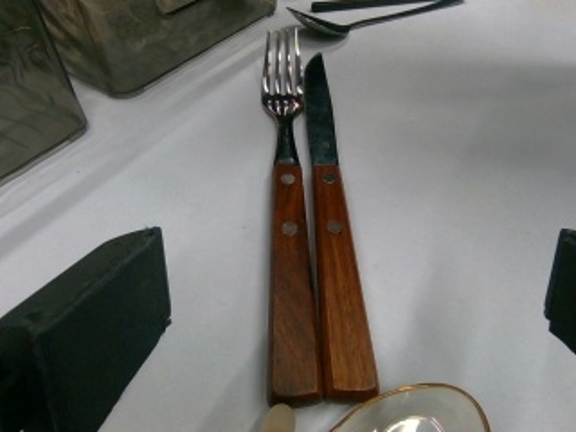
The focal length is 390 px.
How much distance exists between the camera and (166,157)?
18.9cm

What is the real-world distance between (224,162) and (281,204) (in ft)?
0.146

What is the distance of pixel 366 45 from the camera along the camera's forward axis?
26.9 cm

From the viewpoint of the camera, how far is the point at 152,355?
0.128 metres

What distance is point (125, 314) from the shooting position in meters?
0.075

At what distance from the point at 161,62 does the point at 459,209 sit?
0.578 feet

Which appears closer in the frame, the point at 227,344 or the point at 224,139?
the point at 227,344

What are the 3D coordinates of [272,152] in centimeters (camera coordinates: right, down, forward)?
(-0.7, -3.1, 19.4)

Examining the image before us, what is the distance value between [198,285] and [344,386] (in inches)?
2.52

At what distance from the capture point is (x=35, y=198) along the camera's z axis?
0.170m

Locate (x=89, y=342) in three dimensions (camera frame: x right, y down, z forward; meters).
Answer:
(-0.032, 0.020, 0.065)

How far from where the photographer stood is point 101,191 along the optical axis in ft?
0.570

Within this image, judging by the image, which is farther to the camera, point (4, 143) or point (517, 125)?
point (517, 125)

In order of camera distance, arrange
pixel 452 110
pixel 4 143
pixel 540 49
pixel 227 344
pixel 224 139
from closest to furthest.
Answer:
pixel 227 344 < pixel 4 143 < pixel 224 139 < pixel 452 110 < pixel 540 49

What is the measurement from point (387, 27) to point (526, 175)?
16.5cm

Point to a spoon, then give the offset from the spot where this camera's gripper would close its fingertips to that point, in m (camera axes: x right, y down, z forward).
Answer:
(335,26), offset (0.014, -0.140, 0.158)

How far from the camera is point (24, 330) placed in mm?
56

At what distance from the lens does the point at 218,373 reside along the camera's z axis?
125 mm
